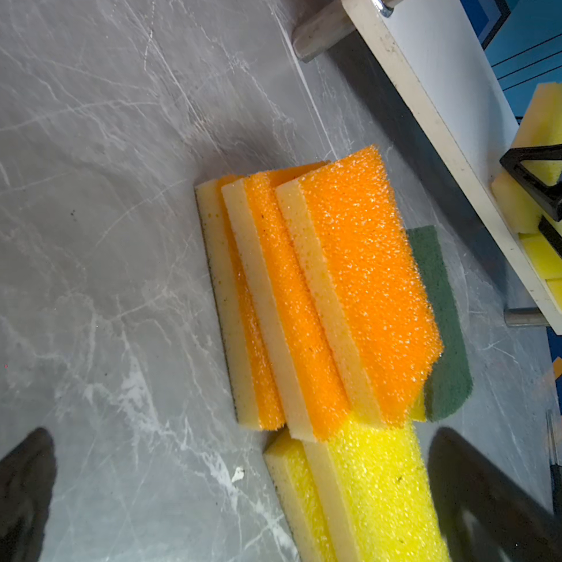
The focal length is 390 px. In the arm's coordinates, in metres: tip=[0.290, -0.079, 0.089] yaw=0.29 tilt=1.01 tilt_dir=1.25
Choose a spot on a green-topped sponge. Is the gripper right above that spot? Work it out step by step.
Green-topped sponge: at (448, 389)
Where the gripper would land: (100, 420)
Offset right in the image ≈ 0.201 m
Offset up in the image ≈ 0.003 m
Image right, in the arm's axes = (cos(yaw), sin(yaw)) = (cos(0.29), sin(0.29)) = (0.958, 0.286)
Image up, in the arm's axes = (-sin(yaw), cos(yaw)) = (-0.286, 0.958)
Move = offset right · image right + offset up · image up = 0.201 · (0.958, 0.286) + 0.003 · (-0.286, 0.958) = (0.192, 0.060) m
Goal = tip + move = (0.290, -0.079) + (0.192, 0.060) = (0.482, -0.019) m
Distance to move = √(0.192² + 0.060²) = 0.201 m
Lined up (within 0.02 m)? 0.201 ≥ 0.02, so no
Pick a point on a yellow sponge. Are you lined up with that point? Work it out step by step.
Yellow sponge: at (286, 459)
Where the gripper would land: (100, 420)
Offset right in the image ≈ 0.090 m
Offset up in the image ≈ -0.024 m
Image right, in the arm's axes = (cos(yaw), sin(yaw)) = (cos(0.29), sin(0.29)) = (0.958, 0.286)
Image up, in the arm's axes = (-sin(yaw), cos(yaw)) = (-0.286, 0.958)
Move = offset right · image right + offset up · image up = 0.090 · (0.958, 0.286) + (-0.024) · (-0.286, 0.958) = (0.093, 0.003) m
Goal = tip + move = (0.290, -0.079) + (0.093, 0.003) = (0.383, -0.076) m
Distance to move = √(0.093² + 0.003²) = 0.093 m
Lined up (within 0.02 m)? 0.093 ≥ 0.02, so no
